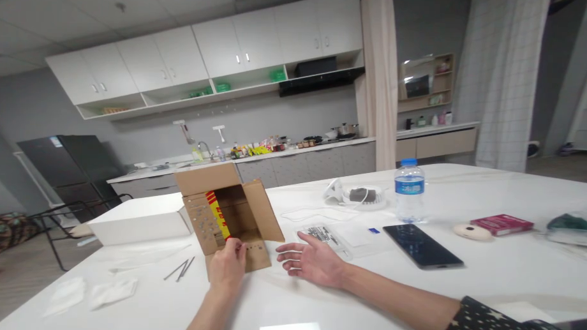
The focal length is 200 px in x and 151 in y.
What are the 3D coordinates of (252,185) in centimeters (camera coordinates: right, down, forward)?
(-9.8, 6.5, 46.1)

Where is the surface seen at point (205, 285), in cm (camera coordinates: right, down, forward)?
(-20.2, 36.9, 40.1)

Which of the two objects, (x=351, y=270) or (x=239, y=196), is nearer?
(x=351, y=270)

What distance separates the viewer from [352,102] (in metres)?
2.772

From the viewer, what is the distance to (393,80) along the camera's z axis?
2044mm

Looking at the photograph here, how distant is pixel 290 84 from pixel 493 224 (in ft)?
7.636

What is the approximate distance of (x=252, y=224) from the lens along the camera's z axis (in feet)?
1.920

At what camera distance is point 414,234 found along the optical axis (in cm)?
58.4

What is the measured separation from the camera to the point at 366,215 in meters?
0.641

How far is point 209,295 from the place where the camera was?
0.306m

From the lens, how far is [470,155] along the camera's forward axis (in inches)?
115.02

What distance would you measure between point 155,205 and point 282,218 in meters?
0.467

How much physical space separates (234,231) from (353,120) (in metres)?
2.558

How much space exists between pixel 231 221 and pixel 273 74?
2373 millimetres

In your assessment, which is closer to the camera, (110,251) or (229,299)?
(229,299)

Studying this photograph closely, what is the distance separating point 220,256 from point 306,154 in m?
2.052

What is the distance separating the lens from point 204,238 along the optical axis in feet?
1.477

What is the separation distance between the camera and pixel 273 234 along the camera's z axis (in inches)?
17.73

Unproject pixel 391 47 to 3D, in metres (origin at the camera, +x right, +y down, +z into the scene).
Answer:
(0.776, -1.251, 1.911)

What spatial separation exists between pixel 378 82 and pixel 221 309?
2510 mm
